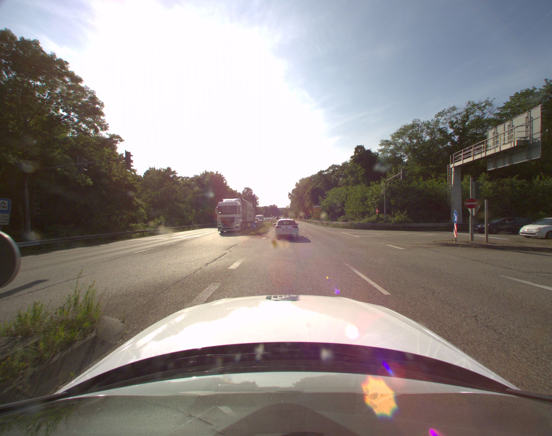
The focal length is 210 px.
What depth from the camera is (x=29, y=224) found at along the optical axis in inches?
677

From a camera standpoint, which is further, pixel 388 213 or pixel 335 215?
pixel 335 215

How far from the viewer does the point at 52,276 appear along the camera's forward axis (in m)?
6.04

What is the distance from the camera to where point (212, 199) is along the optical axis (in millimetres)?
53011

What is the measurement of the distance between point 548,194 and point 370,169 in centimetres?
2791

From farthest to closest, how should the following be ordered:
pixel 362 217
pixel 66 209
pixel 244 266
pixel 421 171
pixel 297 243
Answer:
pixel 421 171, pixel 362 217, pixel 66 209, pixel 297 243, pixel 244 266

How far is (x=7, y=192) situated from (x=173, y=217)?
23.3 m

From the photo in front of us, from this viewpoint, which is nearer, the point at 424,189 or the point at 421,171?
the point at 424,189

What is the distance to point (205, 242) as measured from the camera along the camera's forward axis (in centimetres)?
1388

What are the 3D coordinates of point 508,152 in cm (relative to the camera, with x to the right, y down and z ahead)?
(1826, -508, 1649)

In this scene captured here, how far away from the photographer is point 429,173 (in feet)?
148

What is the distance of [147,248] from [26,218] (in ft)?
35.7

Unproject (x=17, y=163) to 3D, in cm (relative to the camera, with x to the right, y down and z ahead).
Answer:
(-1680, -337, 1323)

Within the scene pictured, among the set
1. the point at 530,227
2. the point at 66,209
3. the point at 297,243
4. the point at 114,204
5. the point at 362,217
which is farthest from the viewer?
the point at 362,217

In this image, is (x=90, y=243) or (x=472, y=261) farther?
(x=90, y=243)

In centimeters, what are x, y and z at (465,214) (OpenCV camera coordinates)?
(2245, -21, 2503)

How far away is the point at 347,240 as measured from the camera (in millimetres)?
13412

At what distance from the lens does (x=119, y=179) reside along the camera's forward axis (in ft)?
80.7

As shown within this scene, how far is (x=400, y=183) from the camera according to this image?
87.6ft

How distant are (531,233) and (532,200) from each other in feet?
60.1

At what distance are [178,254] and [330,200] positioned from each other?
4007 cm

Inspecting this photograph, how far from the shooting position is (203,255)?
8.54m

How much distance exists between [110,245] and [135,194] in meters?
12.6
